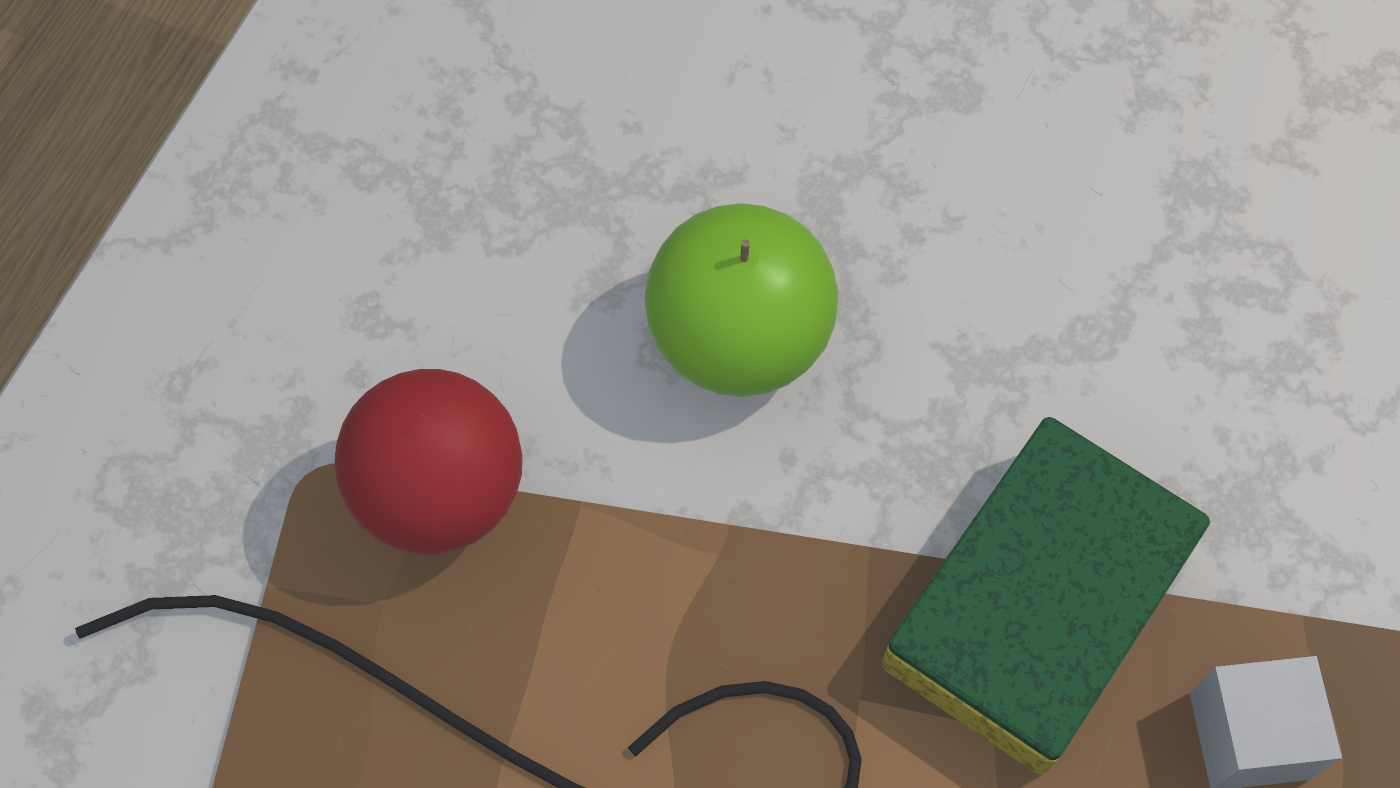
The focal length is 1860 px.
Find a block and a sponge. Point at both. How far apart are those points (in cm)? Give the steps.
Block: at (1264, 723), depth ≈ 53.7 cm
Sponge: at (1044, 594), depth ≈ 55.5 cm
Difference across the image ≈ 7.0 cm
Depth difference = 55.5 - 53.7 = 1.8 cm
Straight-line distance = sqrt(difference across the image^2 + depth difference^2) = sqrt(7.0^2 + 1.8^2) = 7.2 cm
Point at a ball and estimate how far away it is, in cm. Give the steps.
Pixel: (428, 461)
Edges: (345, 503), (512, 420)
Span in the image = sqrt((512 - 345)^2 + (503 - 420)^2) = 186 px
Real span ≈ 5.5 cm
Depth = focal length * real span / span in the image = 1860 * 5.5 / 186 = 55.0 cm
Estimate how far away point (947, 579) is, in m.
0.56
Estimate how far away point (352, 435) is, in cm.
55.0
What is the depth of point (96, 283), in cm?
62.5
